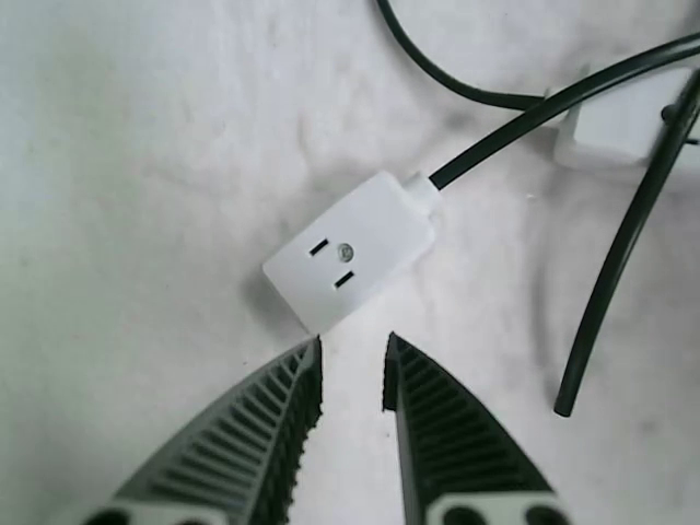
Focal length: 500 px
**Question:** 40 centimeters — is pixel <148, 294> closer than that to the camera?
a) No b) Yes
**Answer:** b

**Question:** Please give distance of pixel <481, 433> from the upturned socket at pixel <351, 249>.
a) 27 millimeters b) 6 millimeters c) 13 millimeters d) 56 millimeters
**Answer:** d

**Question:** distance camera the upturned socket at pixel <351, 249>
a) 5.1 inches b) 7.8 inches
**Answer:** a

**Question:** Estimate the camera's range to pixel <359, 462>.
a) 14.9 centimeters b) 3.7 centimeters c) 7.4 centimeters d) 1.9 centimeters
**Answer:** a

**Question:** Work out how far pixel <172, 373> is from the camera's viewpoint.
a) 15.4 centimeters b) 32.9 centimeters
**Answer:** a

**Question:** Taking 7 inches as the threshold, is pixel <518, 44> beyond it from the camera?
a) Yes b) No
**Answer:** b

